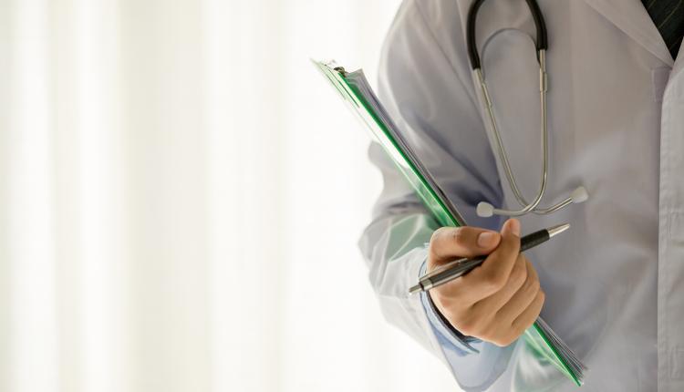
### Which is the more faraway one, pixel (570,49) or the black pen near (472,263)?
I think pixel (570,49).

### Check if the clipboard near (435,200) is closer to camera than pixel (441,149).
yes

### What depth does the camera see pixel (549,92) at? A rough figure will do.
Depth: 883 mm.

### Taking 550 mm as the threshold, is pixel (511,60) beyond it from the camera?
yes

